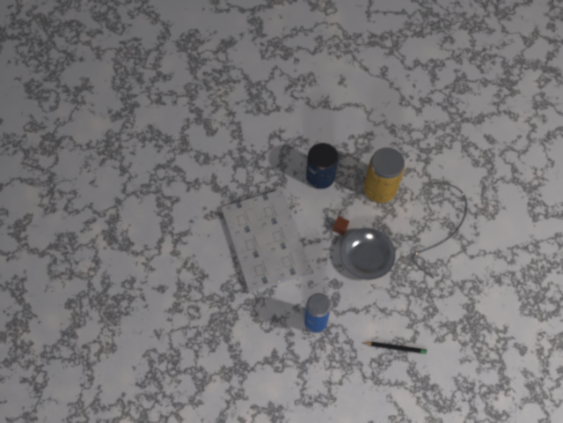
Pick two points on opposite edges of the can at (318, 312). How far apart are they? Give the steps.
Actual size ≈ 4.8 cm
Opposite edges: (305, 311), (328, 314)
Size in the image = √((328 − 305)² + (314 − 311)²) = 23 px
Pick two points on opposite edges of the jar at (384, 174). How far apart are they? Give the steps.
Actual size ≈ 8.0 cm
Opposite edges: (367, 169), (400, 180)
Size in the image = √((400 − 367)² + (180 − 169)²) = 35 px
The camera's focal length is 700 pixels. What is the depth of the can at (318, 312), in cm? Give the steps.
Depth = focal length × actual size ÷ size in the image = 700 × 4.8 ÷ 23 = 146.1 cm
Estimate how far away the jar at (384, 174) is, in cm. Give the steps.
Depth = focal length × actual size ÷ size in the image = 700 × 8.0 ÷ 35 = 160.0 cm
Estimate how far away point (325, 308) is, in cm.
147.7
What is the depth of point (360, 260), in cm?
166.4
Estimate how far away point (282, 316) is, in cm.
160.7
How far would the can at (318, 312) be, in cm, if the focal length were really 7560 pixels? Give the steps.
Depth = focal length × actual size ÷ size in the image = 7560 × 4.8 ÷ 23 = 1577.7 cm
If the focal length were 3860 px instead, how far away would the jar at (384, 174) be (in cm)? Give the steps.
Depth = focal length × actual size ÷ size in the image = 3860 × 8.0 ÷ 35 = 882.3 cm
